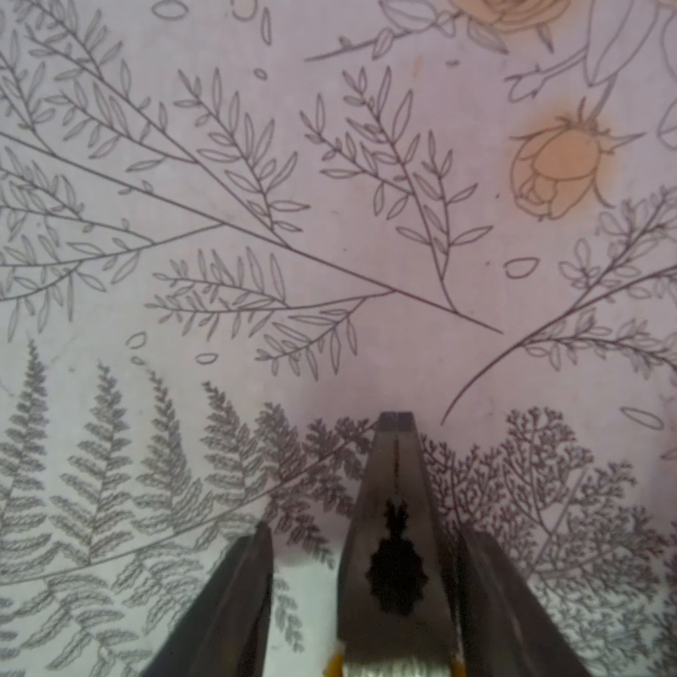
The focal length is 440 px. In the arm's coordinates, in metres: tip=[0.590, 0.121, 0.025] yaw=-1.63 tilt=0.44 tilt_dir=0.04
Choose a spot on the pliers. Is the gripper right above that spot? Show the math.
Pliers: pixel (449, 639)
Where the gripper would land: (362, 548)
Offset right in the picture ≈ 0.018 m
Offset up in the picture ≈ -0.008 m
Picture right, in the arm's axes = (cos(yaw), sin(yaw)) = (cos(-1.63), sin(-1.63)) = (-0.059, -0.998)
Picture up, in the arm's axes = (-sin(yaw), cos(yaw)) = (0.998, -0.059)
Move = offset right · picture right + offset up · picture up = 0.018 · (-0.059, -0.998) + (-0.008) · (0.998, -0.059) = (-0.009, -0.017) m
New position = tip + move = (0.590, 0.121) + (-0.009, -0.017) = (0.581, 0.104) m
Length of the move = √((-0.009)² + (-0.017)²) = 0.019 m
Lined up (within 0.02 m)? 0.019 < 0.02, so yes
